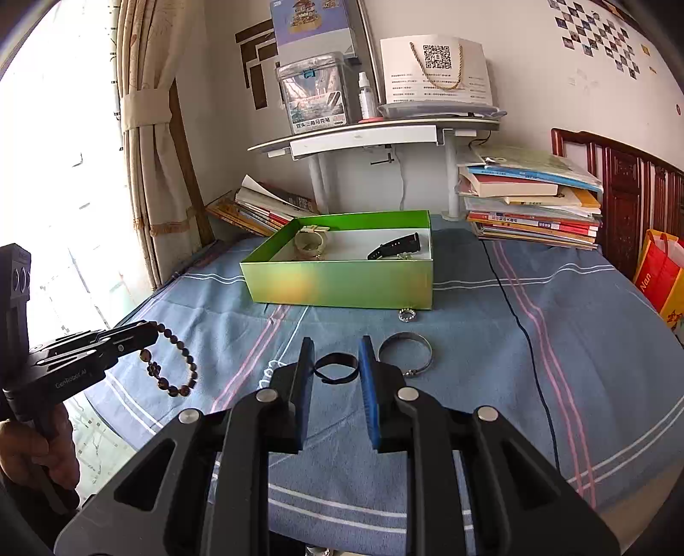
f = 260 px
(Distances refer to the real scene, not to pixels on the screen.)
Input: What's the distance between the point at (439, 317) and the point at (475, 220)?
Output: 285 mm.
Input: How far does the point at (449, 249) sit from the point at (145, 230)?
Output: 636 mm.
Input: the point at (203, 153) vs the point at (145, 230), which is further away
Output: The point at (203, 153).
